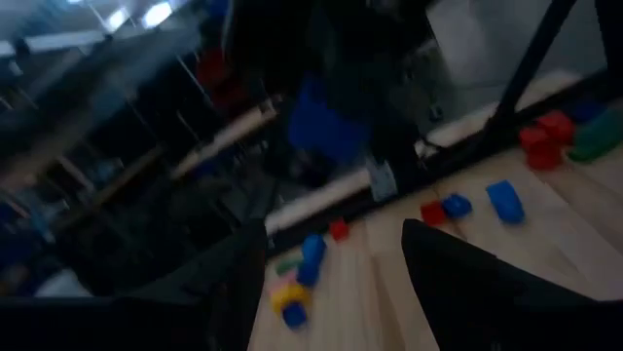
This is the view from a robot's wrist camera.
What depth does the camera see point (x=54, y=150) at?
339.1 centimeters

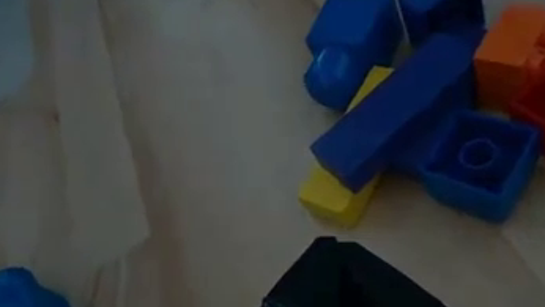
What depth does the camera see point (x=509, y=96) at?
20.1 centimeters

